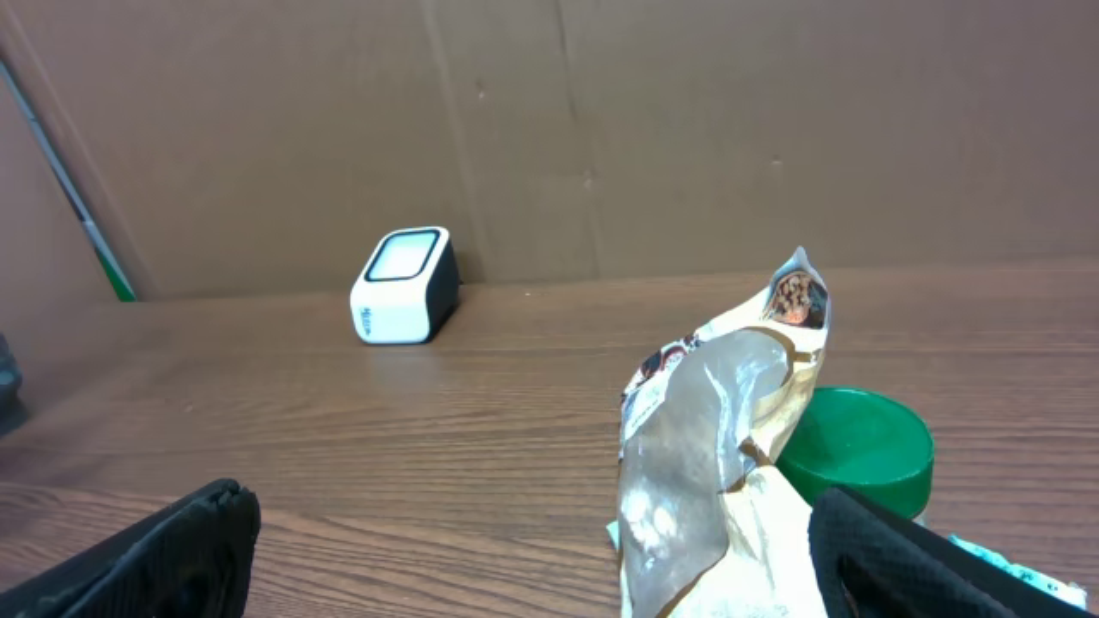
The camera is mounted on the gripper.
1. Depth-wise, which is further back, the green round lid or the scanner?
The scanner
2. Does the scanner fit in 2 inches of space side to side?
No
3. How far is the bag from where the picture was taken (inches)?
About 7.8 inches
